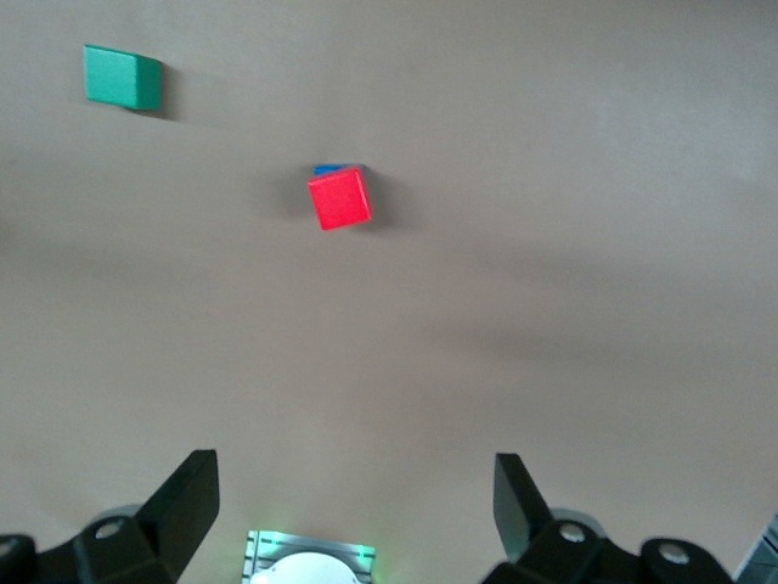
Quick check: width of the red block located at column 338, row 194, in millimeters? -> 52 mm
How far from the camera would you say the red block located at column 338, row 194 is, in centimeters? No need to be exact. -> 44 cm
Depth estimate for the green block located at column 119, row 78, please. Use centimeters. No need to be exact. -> 45 cm
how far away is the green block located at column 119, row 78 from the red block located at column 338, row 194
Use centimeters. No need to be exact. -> 24 cm
